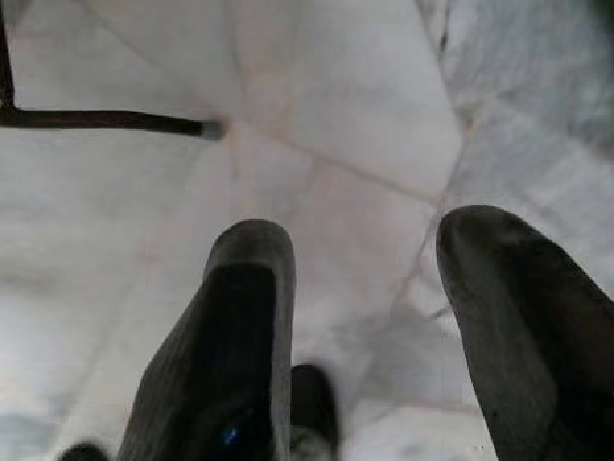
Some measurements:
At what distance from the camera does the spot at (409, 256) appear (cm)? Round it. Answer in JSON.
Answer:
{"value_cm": 67}
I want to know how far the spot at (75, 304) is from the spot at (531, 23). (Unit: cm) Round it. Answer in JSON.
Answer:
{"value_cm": 71}
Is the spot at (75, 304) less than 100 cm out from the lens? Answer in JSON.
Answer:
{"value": true}
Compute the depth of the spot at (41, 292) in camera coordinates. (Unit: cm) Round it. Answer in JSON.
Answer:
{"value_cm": 70}
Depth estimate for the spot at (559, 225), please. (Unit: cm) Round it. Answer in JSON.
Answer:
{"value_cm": 67}
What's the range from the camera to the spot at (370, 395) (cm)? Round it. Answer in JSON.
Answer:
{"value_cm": 64}
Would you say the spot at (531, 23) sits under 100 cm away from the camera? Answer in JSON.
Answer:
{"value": true}
